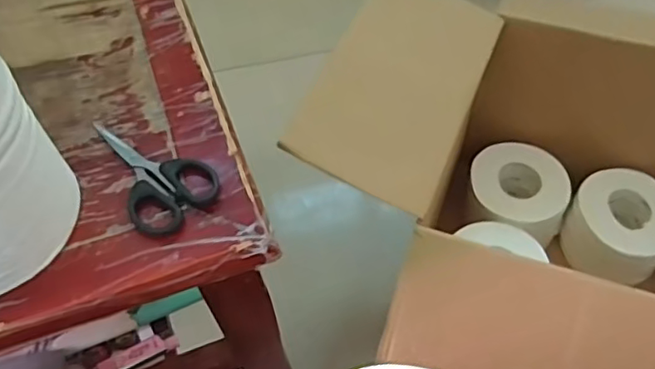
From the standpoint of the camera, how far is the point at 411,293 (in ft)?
1.76

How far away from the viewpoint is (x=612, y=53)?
0.69 meters

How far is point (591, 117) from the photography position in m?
0.77

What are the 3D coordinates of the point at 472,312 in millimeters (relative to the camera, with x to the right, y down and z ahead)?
(128, 114, 527)

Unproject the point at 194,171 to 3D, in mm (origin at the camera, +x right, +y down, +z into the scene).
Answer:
(-99, -10, 444)

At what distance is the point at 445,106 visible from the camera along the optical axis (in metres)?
0.61

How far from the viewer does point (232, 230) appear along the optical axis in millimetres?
420

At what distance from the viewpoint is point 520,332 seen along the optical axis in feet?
1.69

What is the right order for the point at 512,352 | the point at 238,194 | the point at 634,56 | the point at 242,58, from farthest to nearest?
the point at 242,58
the point at 634,56
the point at 512,352
the point at 238,194

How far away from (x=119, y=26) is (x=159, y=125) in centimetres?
13.6

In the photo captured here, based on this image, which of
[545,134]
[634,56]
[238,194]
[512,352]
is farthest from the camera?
[545,134]

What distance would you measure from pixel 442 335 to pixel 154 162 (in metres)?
0.29

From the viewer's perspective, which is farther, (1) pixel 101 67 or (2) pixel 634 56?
(2) pixel 634 56

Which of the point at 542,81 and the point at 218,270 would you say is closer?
the point at 218,270

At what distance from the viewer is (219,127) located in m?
0.48

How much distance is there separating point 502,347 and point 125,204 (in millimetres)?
336

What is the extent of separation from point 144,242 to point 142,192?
0.04 m

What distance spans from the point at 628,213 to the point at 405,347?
419 mm

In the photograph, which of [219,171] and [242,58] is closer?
[219,171]

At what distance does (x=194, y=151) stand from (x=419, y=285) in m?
0.23

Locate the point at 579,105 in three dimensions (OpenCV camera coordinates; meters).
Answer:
(0.323, -0.101, 0.763)

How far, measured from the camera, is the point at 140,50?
531 mm

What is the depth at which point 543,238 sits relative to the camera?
812mm
